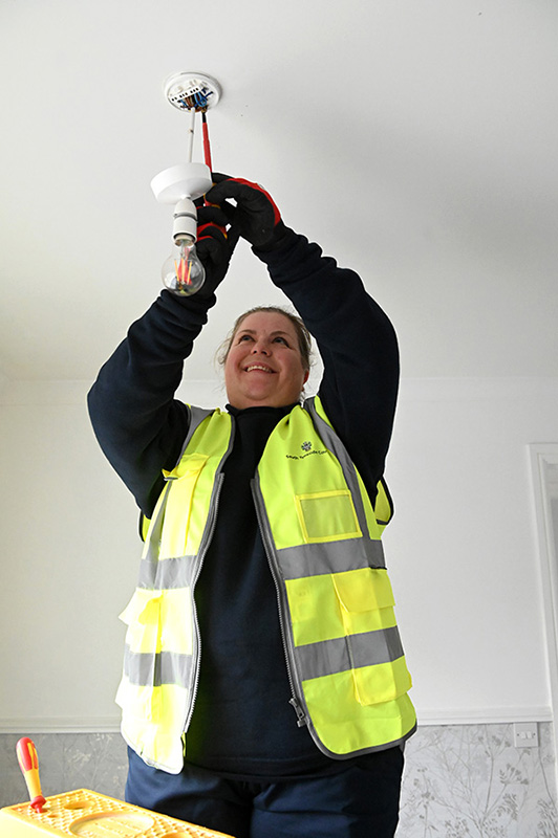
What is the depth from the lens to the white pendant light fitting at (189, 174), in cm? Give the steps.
Edges: (192, 71), (172, 293)
Physical size across the line of sight ≈ 32.7 cm
Size in pixels = sqrt((192 - 172)^2 + (293 - 71)^2) = 223 px
Focal length ≈ 720 px
Depth = focal length * physical size / size in pixels = 720 * 32.7 / 223 = 105.6 cm
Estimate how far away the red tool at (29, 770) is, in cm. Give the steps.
Edges: (23, 737), (38, 812)
Physical size across the line of sight ≈ 8.8 cm
Size in pixels = sqrt((38 - 23)^2 + (812 - 737)^2) = 76 px
Depth = focal length * physical size / size in pixels = 720 * 8.8 / 76 = 83.4 cm
